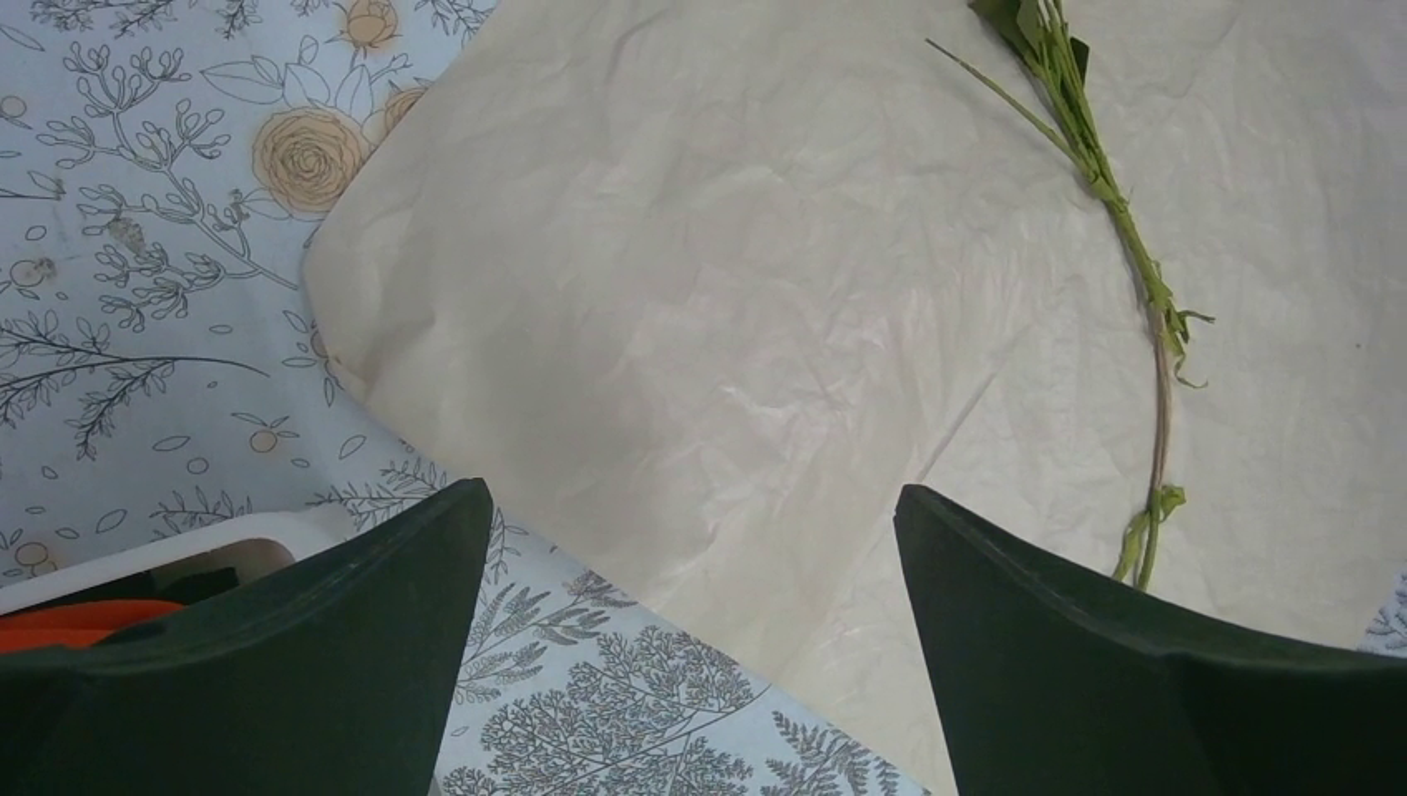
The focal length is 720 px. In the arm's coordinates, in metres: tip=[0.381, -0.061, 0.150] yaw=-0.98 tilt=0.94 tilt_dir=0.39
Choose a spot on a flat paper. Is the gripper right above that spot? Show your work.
Flat paper: pixel (714, 299)
Going straight down, the gripper lands at: (618, 468)
Error right in the image ≈ 0.042 m
Error up in the image ≈ 0.067 m
Image right, in the arm's axes = (cos(yaw), sin(yaw)) = (cos(-0.98), sin(-0.98)) = (0.557, -0.830)
Image up, in the arm's axes = (-sin(yaw), cos(yaw)) = (0.830, 0.557)
Move = error right × image right + error up × image up = 0.042 × (0.557, -0.830) + 0.067 × (0.830, 0.557) = (0.079, 0.002) m
Target = tip + move = (0.381, -0.061) + (0.079, 0.002) = (0.460, -0.059) m
Distance to move = √(0.079² + 0.002²) = 0.079 m
Lined up (within 0.02 m)? 0.079 ≥ 0.02, so no
